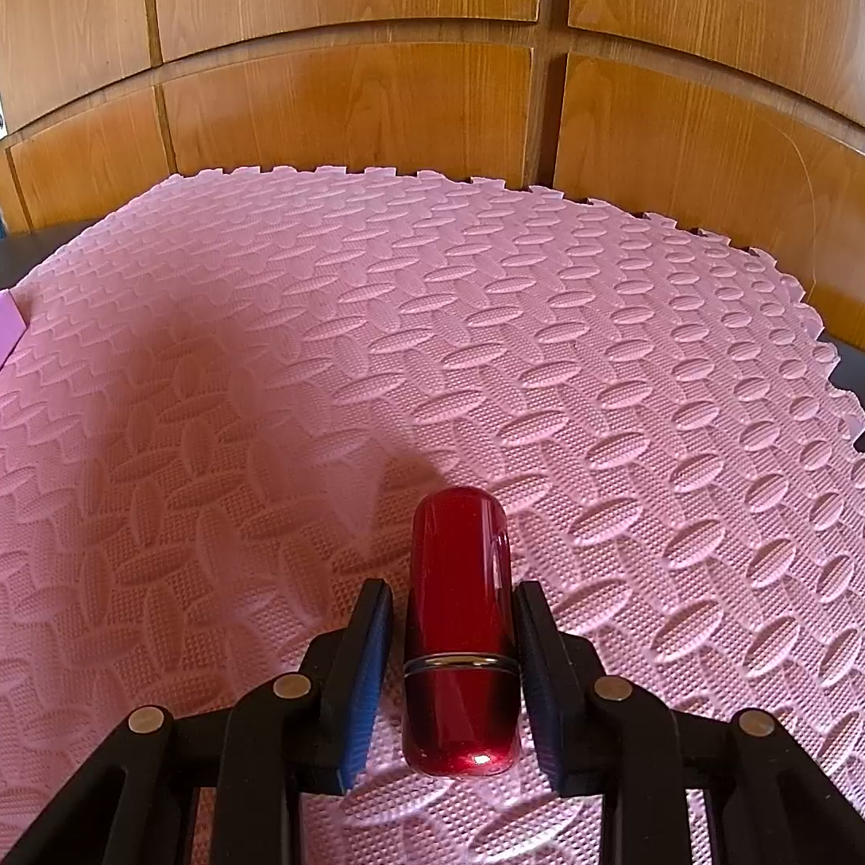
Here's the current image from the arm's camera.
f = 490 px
> How far should the jaws open to grab the glossy red capsule? Answer in inches.
1 inch
> Out of the pink foam mat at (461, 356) and the glossy red capsule, which one is the farther away?
The pink foam mat
